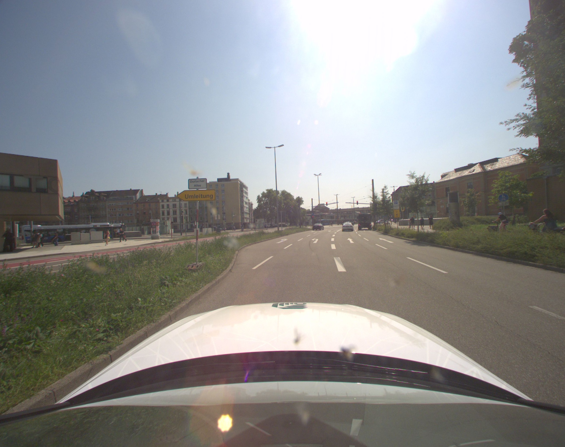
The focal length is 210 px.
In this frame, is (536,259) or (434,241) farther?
(434,241)

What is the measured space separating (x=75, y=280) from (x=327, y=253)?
913 centimetres

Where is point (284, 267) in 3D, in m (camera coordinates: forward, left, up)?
(7.55, 0.06, -1.57)

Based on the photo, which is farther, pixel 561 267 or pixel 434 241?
pixel 434 241

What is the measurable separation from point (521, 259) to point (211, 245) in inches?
535

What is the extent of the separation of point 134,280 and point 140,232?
55333mm

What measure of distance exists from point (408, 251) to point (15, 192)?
28.3m

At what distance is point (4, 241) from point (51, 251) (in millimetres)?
6264

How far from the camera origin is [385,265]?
7367mm

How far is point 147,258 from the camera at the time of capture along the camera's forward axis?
24.1ft

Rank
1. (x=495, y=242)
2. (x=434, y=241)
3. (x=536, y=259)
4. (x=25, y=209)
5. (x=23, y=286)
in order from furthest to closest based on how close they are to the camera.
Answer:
(x=25, y=209)
(x=434, y=241)
(x=495, y=242)
(x=536, y=259)
(x=23, y=286)

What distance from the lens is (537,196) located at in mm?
21446

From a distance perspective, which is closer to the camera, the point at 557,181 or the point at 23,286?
the point at 23,286

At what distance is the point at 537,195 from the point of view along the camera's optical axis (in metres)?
21.5

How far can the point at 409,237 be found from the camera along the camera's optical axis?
18.2 metres

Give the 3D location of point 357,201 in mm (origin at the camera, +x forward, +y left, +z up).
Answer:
(47865, -16106, 4606)

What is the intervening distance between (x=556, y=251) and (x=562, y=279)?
59.8 inches

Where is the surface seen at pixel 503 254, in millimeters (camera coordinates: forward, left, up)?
(7908, -8105, -1191)

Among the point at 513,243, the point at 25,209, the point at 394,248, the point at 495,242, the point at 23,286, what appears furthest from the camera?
the point at 25,209

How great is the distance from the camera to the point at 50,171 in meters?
17.8

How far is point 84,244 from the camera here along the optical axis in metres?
25.1

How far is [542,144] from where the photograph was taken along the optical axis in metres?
6.38

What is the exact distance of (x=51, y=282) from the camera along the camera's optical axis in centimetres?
376
